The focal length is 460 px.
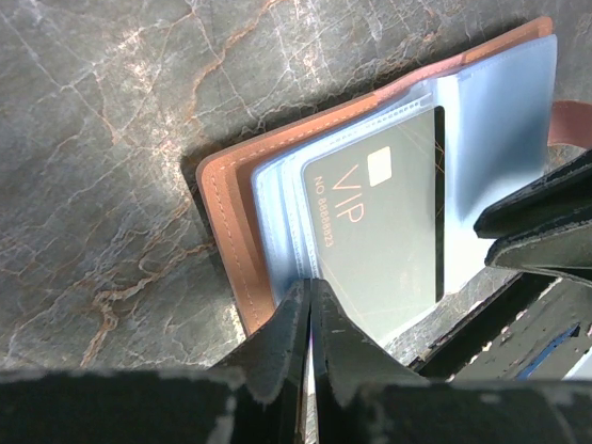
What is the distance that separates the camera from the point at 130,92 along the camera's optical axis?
4.24 inches

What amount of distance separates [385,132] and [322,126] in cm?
2.0

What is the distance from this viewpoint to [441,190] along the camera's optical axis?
0.538 ft

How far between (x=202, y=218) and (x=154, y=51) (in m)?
0.044

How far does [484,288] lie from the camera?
0.235 meters

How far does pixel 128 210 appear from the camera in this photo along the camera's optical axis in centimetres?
11.6

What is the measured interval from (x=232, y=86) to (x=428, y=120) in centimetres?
6.6

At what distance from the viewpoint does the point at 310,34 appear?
5.07 inches

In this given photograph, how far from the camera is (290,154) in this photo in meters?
0.125

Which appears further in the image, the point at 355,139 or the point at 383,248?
the point at 383,248

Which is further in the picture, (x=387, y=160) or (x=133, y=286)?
(x=387, y=160)

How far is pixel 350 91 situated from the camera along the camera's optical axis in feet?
0.469

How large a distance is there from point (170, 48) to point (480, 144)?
0.378 feet

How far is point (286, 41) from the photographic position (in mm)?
126

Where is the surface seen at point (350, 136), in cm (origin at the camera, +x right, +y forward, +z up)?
(1.6, 13.4, 2.5)

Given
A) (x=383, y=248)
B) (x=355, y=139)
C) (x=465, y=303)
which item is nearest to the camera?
(x=355, y=139)

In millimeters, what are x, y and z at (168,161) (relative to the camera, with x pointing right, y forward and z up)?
(-32, 118, 15)

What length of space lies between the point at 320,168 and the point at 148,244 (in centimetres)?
5.1

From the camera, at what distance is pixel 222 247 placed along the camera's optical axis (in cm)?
12.9

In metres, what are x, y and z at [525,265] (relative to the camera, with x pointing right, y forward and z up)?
(0.083, 0.163, -0.016)

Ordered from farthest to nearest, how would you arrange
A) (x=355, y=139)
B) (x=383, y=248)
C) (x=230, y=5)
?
(x=383, y=248), (x=355, y=139), (x=230, y=5)

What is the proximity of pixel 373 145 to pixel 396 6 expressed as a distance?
1.74 inches
